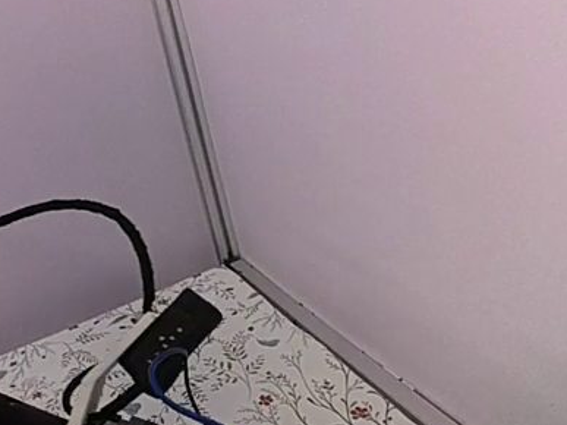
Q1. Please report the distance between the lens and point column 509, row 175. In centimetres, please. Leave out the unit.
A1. 27.9

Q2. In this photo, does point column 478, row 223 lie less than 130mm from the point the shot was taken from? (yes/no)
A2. no

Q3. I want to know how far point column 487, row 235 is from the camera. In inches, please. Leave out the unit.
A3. 12.3

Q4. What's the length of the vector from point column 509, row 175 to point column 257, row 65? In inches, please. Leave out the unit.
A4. 12.4

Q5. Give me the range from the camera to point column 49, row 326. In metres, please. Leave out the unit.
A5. 0.684

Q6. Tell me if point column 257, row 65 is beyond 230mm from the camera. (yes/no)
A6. yes

